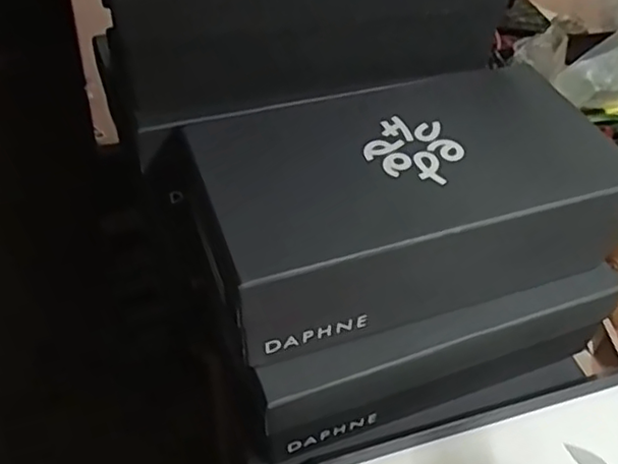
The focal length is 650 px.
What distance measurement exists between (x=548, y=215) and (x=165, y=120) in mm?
281

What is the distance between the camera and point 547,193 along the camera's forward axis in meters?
0.44

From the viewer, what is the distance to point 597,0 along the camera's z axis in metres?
1.03

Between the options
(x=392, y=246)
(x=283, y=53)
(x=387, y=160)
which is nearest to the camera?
(x=392, y=246)

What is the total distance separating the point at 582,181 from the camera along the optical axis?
17.40 inches

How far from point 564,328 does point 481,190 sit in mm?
154

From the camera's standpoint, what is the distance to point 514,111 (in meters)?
0.49

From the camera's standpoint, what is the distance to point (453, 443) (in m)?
0.53

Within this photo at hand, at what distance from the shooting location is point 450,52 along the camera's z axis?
20.79 inches

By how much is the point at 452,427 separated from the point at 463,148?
22.8 cm

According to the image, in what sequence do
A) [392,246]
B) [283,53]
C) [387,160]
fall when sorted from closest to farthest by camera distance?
1. [392,246]
2. [387,160]
3. [283,53]

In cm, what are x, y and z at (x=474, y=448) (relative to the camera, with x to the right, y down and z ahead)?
(13.5, 17.6, 52.7)

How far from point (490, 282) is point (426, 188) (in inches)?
3.68

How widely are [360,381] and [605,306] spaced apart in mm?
216

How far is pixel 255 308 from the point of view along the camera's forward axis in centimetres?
39.5

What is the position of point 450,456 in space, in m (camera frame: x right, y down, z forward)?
(0.114, 0.182, 0.525)

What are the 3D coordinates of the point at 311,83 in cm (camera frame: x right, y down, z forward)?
(0.2, -12.2, 53.7)

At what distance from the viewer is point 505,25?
1141 millimetres

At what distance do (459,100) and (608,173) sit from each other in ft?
0.41

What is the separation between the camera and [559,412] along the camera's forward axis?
0.55 m

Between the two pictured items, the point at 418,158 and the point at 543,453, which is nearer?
the point at 418,158

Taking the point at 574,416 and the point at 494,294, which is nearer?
the point at 494,294

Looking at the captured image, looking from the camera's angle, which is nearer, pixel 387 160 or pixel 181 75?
pixel 387 160
